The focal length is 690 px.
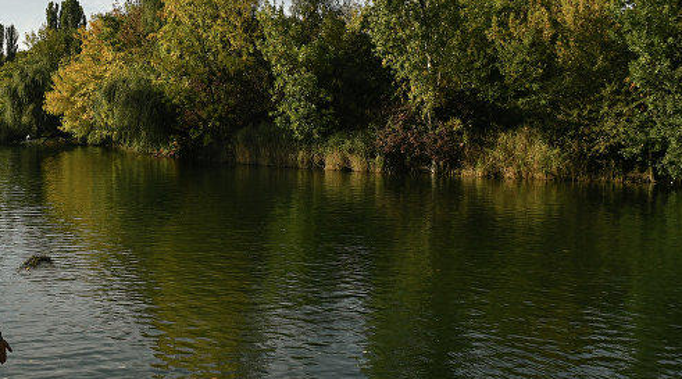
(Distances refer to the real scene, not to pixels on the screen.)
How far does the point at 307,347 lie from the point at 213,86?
143 ft

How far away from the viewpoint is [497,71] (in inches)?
1830

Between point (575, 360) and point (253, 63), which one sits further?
point (253, 63)

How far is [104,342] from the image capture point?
11.1 metres

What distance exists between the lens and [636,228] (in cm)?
2488

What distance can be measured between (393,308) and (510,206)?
17.0 m

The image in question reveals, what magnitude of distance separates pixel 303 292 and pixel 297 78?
3359cm

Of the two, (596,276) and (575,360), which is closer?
(575,360)

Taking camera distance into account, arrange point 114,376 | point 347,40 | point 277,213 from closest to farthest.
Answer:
point 114,376 < point 277,213 < point 347,40

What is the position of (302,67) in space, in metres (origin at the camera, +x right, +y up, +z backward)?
(-2.75, 8.48, -47.64)

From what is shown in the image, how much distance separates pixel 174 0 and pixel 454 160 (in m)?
25.4

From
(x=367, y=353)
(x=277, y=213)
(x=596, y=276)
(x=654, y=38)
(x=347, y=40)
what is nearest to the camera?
(x=367, y=353)

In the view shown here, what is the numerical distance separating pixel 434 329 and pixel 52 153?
58.5 metres

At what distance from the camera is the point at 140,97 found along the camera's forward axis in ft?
174

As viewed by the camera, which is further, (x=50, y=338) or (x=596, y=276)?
(x=596, y=276)

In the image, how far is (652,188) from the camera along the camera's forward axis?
38.8 metres

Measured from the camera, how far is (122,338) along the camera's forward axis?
1140 cm

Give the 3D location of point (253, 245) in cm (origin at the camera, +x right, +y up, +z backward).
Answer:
(-255, -159, -1996)

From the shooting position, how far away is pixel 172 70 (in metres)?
52.6

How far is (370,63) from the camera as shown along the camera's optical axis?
167ft

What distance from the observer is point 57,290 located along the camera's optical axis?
14123mm

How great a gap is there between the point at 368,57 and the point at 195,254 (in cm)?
3518

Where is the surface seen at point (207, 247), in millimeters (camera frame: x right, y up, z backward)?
(-3751, -1630, -19233)
